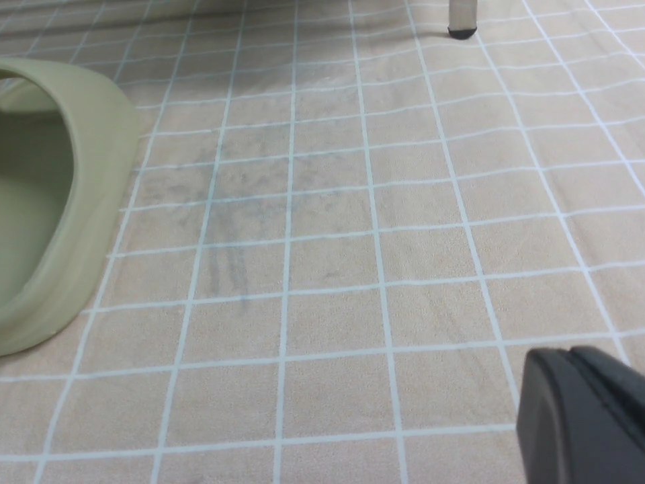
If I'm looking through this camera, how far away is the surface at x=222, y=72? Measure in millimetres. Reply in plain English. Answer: The surface at x=222, y=72 is at a depth of 475 millimetres.
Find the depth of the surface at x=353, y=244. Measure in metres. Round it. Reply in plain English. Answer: The z-distance from the camera to the surface at x=353, y=244 is 0.32 metres.
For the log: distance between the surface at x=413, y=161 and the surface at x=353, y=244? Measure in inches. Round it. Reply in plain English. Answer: The segment joining the surface at x=413, y=161 and the surface at x=353, y=244 has a length of 3 inches.
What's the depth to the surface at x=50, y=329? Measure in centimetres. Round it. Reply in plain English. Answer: Measured from the camera, the surface at x=50, y=329 is 29 centimetres away.
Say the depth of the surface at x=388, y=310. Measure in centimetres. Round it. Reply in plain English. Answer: The surface at x=388, y=310 lies at roughly 28 centimetres from the camera.
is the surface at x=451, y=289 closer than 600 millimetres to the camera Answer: yes
